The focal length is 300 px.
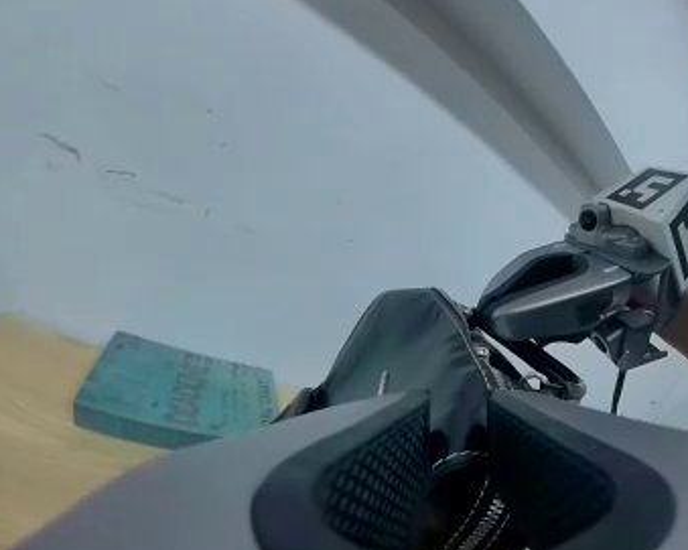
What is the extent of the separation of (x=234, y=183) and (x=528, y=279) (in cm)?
39.7

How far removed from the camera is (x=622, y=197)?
0.539 ft

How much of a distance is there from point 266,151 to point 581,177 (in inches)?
30.56

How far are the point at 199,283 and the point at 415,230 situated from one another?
0.356 meters

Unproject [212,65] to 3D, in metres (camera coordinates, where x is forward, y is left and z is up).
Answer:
(0.376, 0.196, 0.269)

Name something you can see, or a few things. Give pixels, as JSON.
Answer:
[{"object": "bag", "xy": [400, 366]}]

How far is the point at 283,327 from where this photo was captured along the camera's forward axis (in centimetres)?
52.1

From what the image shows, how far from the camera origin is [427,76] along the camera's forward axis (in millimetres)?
451

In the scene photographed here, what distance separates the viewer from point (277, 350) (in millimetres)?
529

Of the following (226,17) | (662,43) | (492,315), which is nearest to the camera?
(492,315)

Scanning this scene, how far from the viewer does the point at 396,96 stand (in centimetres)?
45.3

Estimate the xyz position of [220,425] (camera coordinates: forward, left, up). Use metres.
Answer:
(0.367, 0.155, -0.176)

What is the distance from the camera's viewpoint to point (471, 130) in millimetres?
507

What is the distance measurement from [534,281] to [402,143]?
1.194ft

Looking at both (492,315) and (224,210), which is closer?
(492,315)

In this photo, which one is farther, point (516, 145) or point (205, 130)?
point (516, 145)

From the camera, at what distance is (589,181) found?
2.142ft

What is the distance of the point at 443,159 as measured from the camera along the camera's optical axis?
1.672ft
